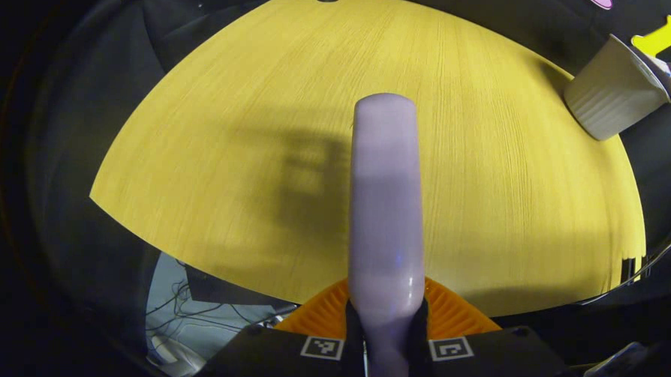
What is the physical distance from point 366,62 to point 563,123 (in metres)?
0.412

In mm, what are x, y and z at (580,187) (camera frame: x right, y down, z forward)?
(407, 11, 246)

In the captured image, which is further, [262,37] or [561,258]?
[262,37]

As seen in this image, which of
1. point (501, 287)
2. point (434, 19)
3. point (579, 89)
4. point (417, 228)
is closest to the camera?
point (417, 228)

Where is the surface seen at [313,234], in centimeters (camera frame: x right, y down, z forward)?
(-2.2, 4.9, 21.9)

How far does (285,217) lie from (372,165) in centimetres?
13.2

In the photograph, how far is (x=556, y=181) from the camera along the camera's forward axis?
24.9 centimetres

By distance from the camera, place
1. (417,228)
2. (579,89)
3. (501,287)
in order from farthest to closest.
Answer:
(579,89)
(501,287)
(417,228)

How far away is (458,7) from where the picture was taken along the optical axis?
37.4 centimetres

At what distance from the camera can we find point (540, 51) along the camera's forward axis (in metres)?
0.371

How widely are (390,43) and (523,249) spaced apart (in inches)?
16.19

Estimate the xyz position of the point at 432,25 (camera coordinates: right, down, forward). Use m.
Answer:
(0.190, -0.402, 0.372)

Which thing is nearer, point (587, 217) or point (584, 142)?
point (587, 217)

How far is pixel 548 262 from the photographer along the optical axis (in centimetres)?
20.6

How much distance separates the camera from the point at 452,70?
0.313 meters

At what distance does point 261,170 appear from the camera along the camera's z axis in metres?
0.239

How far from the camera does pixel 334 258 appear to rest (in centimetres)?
21.2

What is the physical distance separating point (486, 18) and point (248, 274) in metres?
0.752

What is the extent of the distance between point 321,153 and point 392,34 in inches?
12.18

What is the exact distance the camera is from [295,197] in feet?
0.758

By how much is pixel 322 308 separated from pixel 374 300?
0.027m

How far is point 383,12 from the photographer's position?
0.379m

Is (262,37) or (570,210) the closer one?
(570,210)
